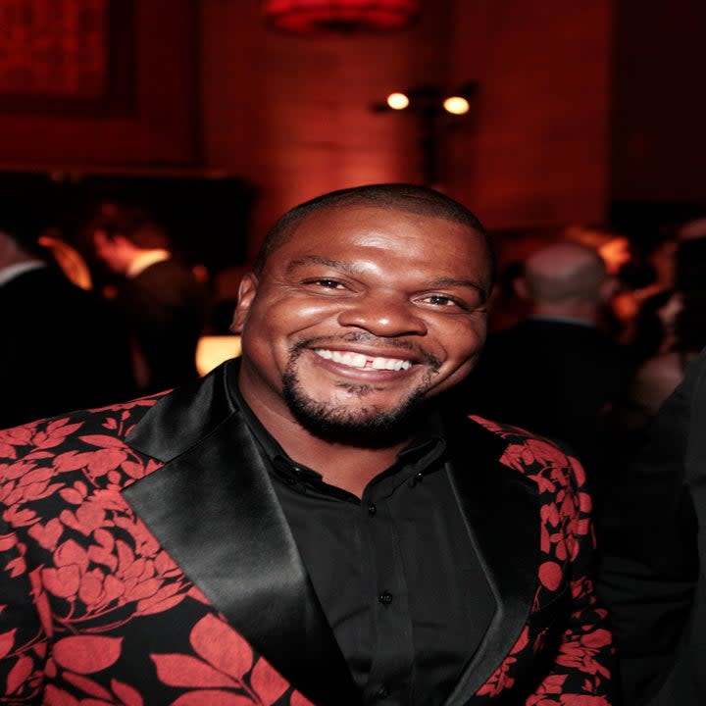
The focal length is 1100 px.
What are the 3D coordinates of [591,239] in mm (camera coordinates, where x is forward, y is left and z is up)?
(5137, -1118, 530)

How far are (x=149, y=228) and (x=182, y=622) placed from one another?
387 cm

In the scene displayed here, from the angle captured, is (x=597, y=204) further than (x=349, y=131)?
No

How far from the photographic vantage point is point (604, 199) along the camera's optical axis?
7.78m

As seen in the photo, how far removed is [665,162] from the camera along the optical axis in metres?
7.52

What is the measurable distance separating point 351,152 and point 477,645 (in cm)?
839

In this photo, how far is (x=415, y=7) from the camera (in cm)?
646

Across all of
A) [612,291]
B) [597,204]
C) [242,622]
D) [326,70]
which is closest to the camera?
[242,622]

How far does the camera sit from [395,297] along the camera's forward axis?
142 cm

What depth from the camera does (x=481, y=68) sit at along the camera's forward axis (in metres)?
9.29

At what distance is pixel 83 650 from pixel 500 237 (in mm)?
7836

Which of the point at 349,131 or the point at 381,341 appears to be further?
the point at 349,131

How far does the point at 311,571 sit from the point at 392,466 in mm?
189

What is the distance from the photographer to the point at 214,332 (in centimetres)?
593

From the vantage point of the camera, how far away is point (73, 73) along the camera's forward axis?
8.72m

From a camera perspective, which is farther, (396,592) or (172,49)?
(172,49)

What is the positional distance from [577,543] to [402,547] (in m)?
0.34

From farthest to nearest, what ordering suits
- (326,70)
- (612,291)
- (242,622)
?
(326,70)
(612,291)
(242,622)

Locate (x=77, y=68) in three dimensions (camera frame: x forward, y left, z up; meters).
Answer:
(8.71, 2.18, 2.26)

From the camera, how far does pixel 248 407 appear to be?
152cm

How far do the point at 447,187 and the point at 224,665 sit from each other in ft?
28.8

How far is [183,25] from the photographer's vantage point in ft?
29.8

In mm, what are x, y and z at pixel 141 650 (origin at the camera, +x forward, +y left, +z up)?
(1307, 252, -355)
